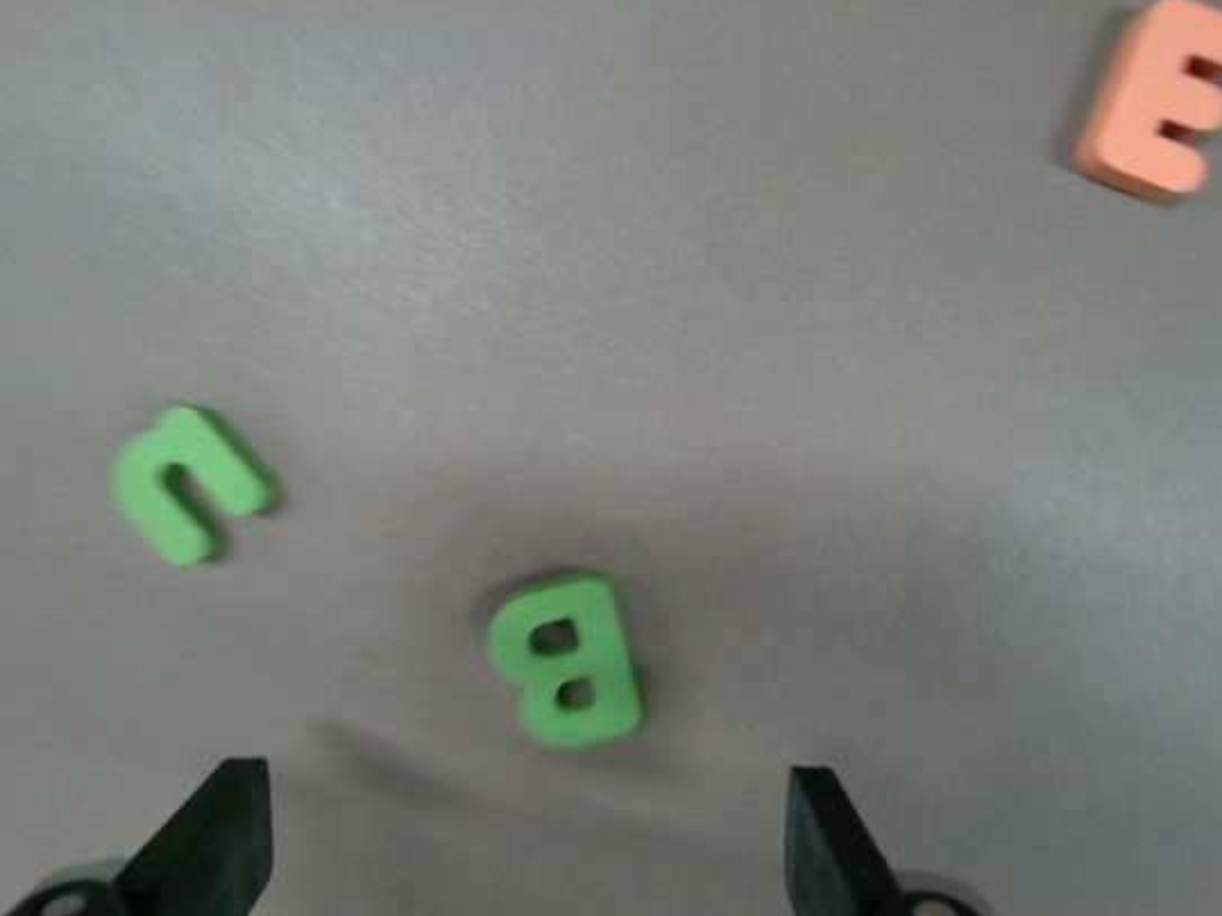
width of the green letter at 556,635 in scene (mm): 24
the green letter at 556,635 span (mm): 35
